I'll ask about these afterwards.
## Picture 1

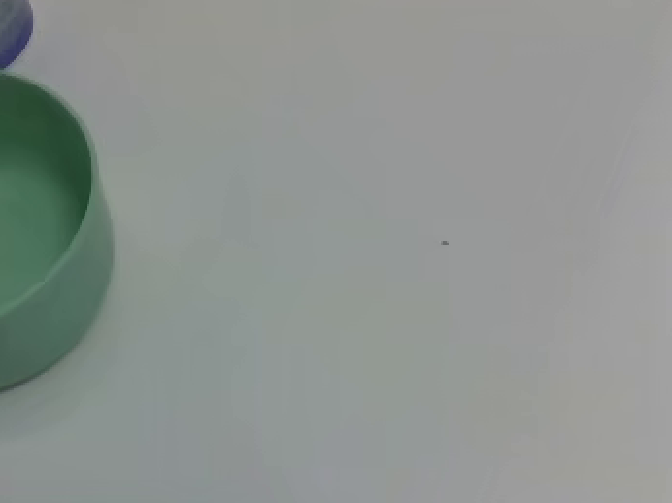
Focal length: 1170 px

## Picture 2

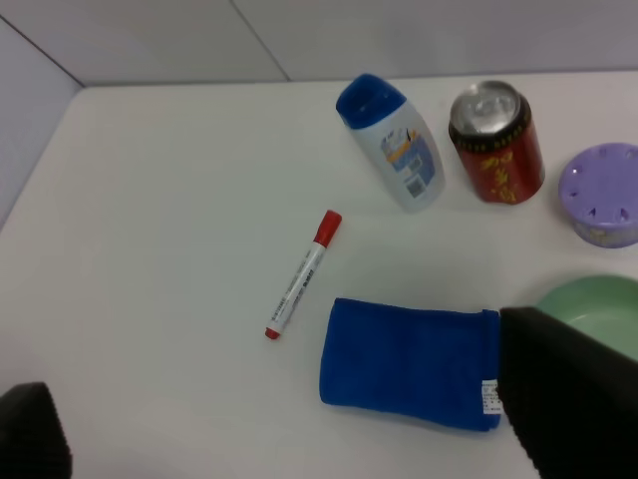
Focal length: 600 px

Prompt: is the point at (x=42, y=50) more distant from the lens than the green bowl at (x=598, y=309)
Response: Yes

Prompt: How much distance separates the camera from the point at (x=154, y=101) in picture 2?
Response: 101.3 cm

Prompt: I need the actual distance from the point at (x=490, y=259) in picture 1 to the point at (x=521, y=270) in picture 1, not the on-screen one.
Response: 1.3 cm

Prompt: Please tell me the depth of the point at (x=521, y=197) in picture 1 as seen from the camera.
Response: 47.0 cm

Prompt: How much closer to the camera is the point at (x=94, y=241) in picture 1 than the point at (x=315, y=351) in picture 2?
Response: 21.0 cm

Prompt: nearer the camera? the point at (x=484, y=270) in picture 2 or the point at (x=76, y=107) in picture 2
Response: The point at (x=484, y=270) in picture 2

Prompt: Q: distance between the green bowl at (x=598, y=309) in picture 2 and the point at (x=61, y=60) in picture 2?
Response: 90.1 cm

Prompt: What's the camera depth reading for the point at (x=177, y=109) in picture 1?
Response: 51.1 cm

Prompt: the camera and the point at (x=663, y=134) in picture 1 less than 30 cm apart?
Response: No

